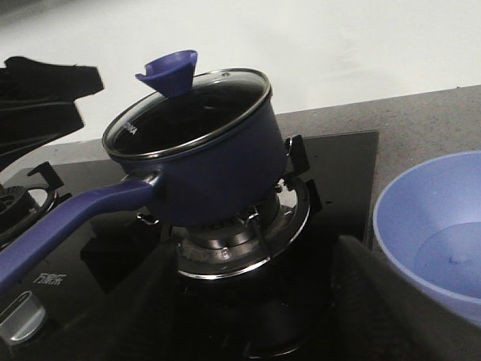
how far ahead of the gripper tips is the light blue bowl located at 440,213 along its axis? around 182 millimeters
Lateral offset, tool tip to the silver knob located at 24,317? 233 millimeters left
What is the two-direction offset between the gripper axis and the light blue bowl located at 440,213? 152 millimeters right, then 80 millimeters down
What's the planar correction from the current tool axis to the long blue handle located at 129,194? 95 millimeters left, then 57 millimeters down
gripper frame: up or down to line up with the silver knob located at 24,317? down
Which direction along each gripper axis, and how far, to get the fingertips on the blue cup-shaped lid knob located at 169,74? 77 millimeters left, then 20 millimeters up, then 267 millimeters forward
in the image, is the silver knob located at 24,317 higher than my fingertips no
